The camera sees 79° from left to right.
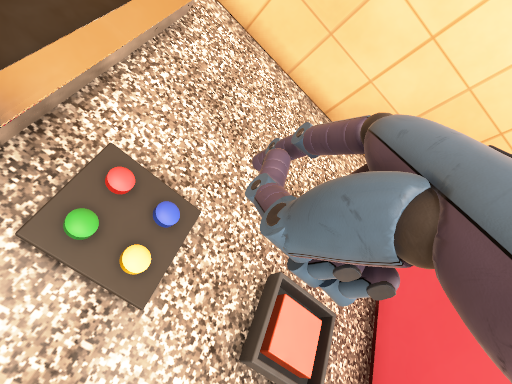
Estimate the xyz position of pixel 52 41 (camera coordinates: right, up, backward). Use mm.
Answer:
(-230, 170, -350)

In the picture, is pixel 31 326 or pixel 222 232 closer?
pixel 31 326

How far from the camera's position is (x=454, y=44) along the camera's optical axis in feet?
1.695

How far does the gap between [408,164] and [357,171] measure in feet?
0.193

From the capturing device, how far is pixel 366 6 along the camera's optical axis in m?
0.520

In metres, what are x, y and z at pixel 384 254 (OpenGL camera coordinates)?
(0.036, -0.017, -0.086)

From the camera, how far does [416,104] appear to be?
0.607 m

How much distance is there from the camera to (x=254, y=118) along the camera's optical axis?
1.751 ft

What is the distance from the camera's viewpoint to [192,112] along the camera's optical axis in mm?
452

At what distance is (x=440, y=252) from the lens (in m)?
0.072

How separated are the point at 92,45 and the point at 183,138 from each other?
0.479 ft

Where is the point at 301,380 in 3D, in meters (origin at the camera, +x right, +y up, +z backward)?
(0.058, -0.239, -0.393)

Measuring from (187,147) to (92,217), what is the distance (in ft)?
0.554

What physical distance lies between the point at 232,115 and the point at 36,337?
37.5 centimetres

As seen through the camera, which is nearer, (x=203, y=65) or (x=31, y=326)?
(x=31, y=326)

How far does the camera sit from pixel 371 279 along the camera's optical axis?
12.4 cm

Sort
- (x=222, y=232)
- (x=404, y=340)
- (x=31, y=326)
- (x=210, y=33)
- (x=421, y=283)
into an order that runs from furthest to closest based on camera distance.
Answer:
1. (x=210, y=33)
2. (x=421, y=283)
3. (x=404, y=340)
4. (x=222, y=232)
5. (x=31, y=326)

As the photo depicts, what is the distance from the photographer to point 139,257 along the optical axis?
0.302 meters

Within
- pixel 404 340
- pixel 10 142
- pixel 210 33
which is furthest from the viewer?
pixel 210 33

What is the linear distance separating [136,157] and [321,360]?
34.7 cm

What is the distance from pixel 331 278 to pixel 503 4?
565 millimetres

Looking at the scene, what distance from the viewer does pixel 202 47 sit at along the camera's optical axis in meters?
0.517

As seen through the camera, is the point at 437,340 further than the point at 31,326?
Yes
